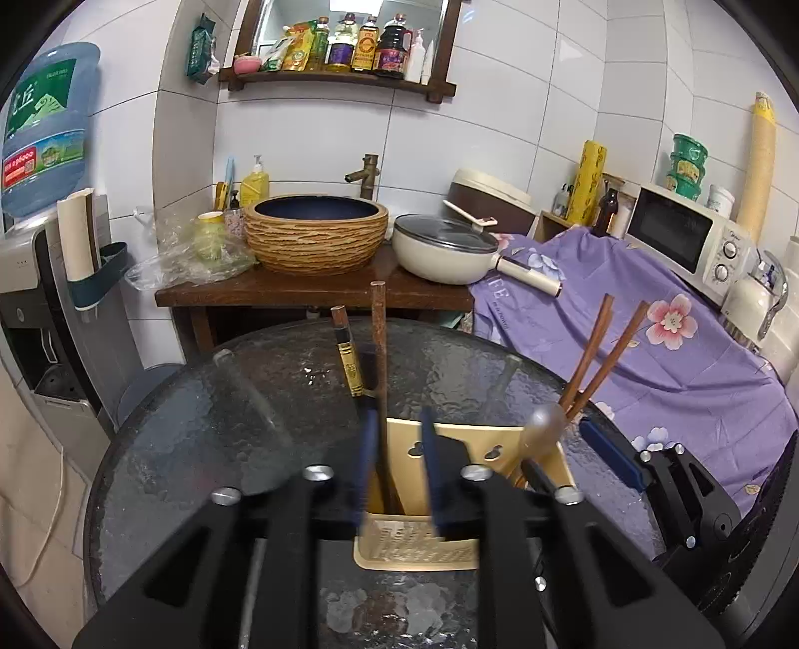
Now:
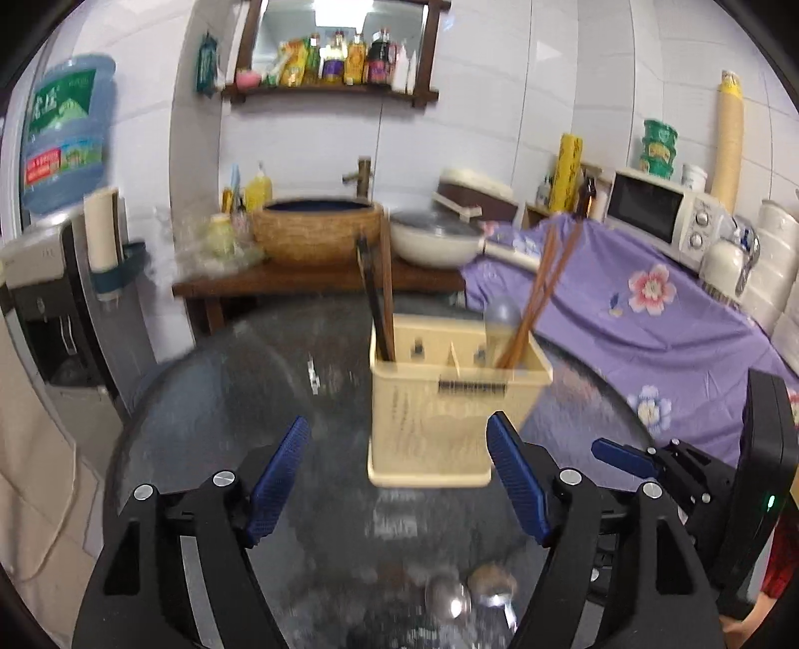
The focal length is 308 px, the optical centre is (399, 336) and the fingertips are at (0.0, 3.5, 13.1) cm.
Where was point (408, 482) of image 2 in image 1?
[397, 566]
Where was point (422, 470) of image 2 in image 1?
[413, 560]
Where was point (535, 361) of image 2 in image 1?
[560, 469]
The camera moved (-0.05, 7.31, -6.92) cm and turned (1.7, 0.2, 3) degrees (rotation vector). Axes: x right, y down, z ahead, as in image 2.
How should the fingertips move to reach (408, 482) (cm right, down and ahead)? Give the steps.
Same point in image 1: (397, 566)
Lens distortion: too large to triangulate
Depth by eye ≈ 29.0 cm
Right of the camera ≈ 0.9 cm
Down from the camera ≈ 15.0 cm
Offset = (right, down, depth) − fingertips = (0.9, 15.0, 29.0) − (0.0, 3.5, 13.1) = (0.9, 11.5, 15.9) cm
Is that point where the fingertips would close? no
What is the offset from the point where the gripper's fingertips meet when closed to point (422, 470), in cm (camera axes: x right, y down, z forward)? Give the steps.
Same point in image 1: (413, 560)
Lens distortion: too large to triangulate
Depth by eye ≈ 28.0 cm
Right of the camera ≈ 2.2 cm
Down from the camera ≈ 13.1 cm
Offset = (right, down, depth) − fingertips = (2.2, 13.1, 28.0) − (0.0, 3.5, 13.1) = (2.2, 9.6, 14.9) cm
Is that point where the fingertips would close? no
